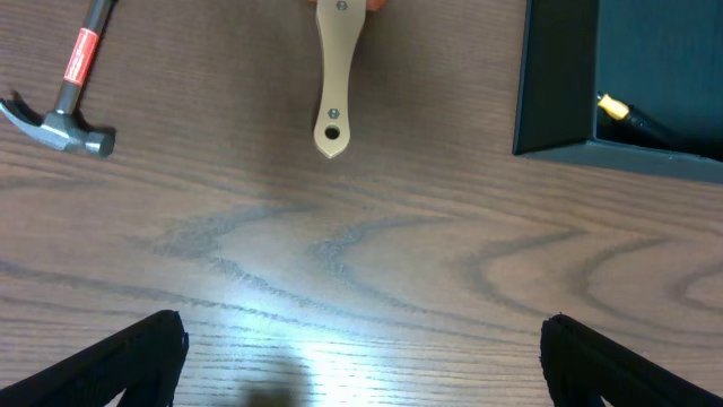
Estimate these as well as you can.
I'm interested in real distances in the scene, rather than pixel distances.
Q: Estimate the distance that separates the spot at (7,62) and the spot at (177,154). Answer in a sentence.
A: The spot at (7,62) and the spot at (177,154) are 0.117 m apart.
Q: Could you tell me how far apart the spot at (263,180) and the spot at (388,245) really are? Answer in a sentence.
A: Measured point to point, the spot at (263,180) and the spot at (388,245) are 0.102 m apart.
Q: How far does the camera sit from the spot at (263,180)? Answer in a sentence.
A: The camera sees the spot at (263,180) at a depth of 0.260 m.
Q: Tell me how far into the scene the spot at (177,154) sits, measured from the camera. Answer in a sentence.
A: From the look of it, the spot at (177,154) is 0.250 m from the camera.
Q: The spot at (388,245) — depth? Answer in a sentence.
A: The spot at (388,245) lies at roughly 0.274 m from the camera.
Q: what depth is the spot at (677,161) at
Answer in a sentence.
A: From the viewpoint of this photo, the spot at (677,161) is 0.229 m away.
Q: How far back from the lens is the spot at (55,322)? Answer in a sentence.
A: Seen from the camera, the spot at (55,322) lies at a depth of 0.239 m.
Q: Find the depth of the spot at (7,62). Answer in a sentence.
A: The camera sees the spot at (7,62) at a depth of 0.234 m.
